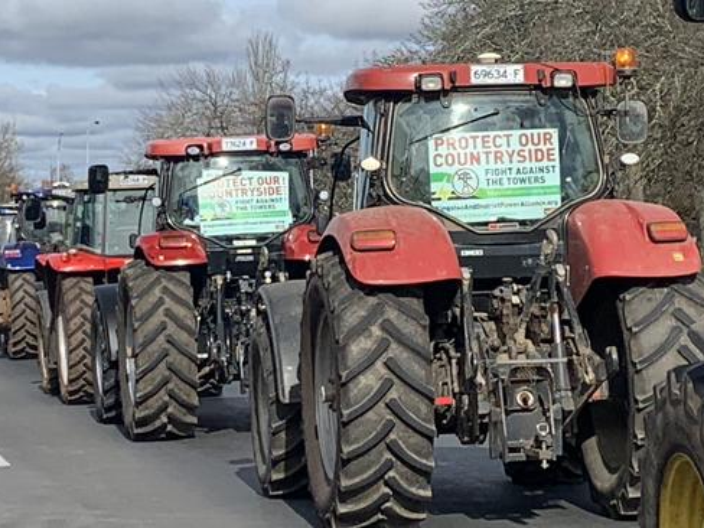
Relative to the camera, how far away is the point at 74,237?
18242mm

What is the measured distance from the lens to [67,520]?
921 cm

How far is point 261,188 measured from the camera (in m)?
13.8

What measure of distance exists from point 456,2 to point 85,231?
53.4 ft

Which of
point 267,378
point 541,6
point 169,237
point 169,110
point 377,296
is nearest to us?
point 377,296

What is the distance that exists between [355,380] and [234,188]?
6.37 metres

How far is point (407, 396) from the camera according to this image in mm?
7611

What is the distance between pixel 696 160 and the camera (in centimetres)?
2432

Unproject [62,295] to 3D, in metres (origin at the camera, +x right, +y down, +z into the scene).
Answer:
(-3.07, 0.33, 16.37)

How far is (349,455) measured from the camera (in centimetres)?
761

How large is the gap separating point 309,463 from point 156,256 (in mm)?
4253

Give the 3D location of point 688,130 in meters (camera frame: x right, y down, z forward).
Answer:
(5.15, -2.04, 23.80)

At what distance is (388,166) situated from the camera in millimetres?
8739

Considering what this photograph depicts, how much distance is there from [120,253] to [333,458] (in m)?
9.37

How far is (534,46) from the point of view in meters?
28.0

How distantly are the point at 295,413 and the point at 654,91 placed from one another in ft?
52.5

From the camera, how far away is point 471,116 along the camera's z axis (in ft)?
28.6

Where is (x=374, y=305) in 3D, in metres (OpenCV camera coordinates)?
(0.11, 0.20, 7.68)

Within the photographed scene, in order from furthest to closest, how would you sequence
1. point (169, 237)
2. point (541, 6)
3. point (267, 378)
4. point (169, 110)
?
point (169, 110), point (541, 6), point (169, 237), point (267, 378)

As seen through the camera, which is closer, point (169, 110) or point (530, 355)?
point (530, 355)

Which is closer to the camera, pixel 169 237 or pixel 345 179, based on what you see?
pixel 345 179

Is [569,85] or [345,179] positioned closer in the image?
[569,85]

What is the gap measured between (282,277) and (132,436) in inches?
83.9
